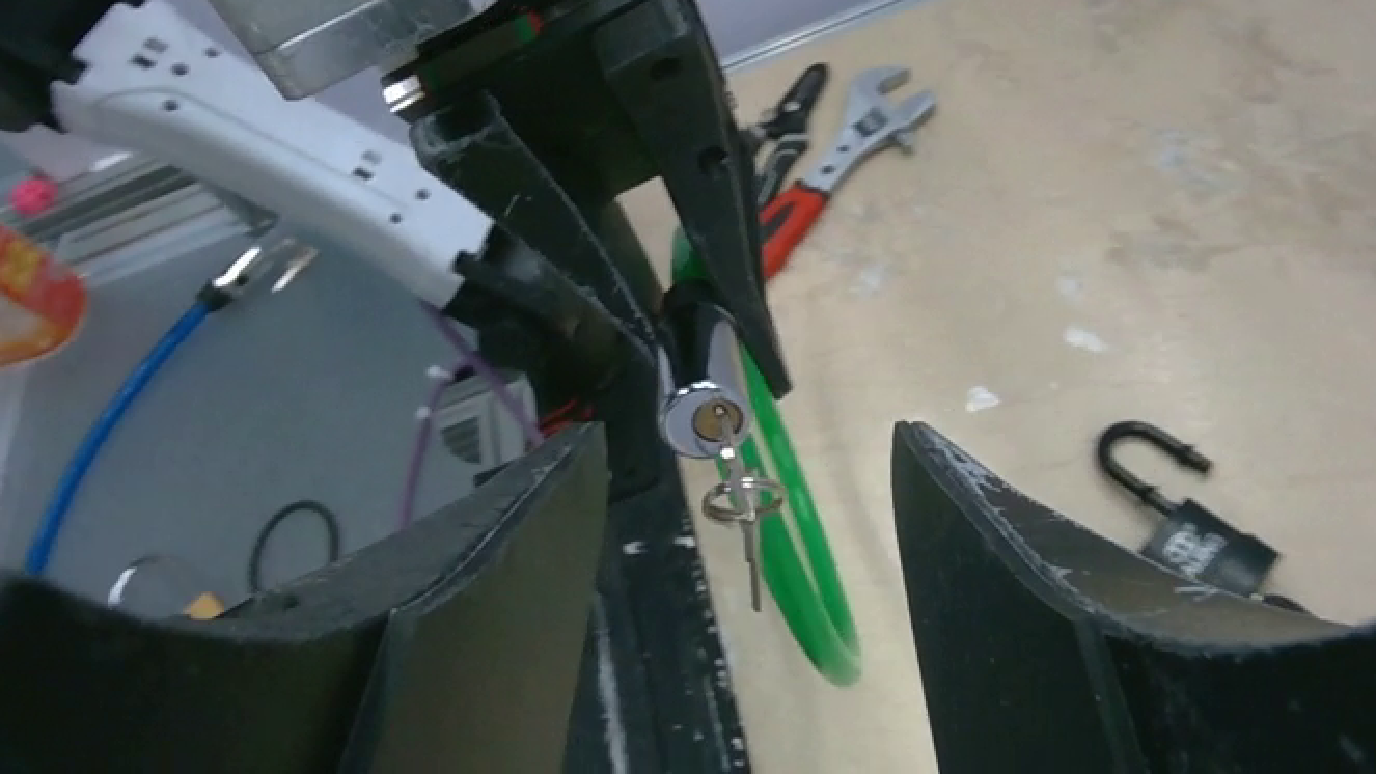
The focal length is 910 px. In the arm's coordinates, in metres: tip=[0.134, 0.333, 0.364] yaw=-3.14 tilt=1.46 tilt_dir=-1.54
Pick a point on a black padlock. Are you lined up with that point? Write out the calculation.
Black padlock: pixel (1200, 546)
Where the gripper would land, going straight down: below the picture
Error right in the picture ~ 0.133 m
Error up in the picture ~ 0.088 m
Picture right, in the arm's axes = (cos(yaw), sin(yaw)) = (cos(-3.14), sin(-3.14)) = (-1.000, -0.002)
Picture up, in the arm's axes = (-sin(yaw), cos(yaw)) = (0.002, -1.000)
Move = error right * picture right + error up * picture up = 0.133 * (-1.000, -0.002) + 0.088 * (0.002, -1.000) = (-0.133, -0.088) m
Target = tip + move = (0.134, 0.333) + (-0.133, -0.088) = (0.001, 0.245) m
Distance to move = sqrt((-0.133)**2 + (-0.088)**2) = 0.159 m
Lined up (within 0.02 m)? 0.159 >= 0.02, so no
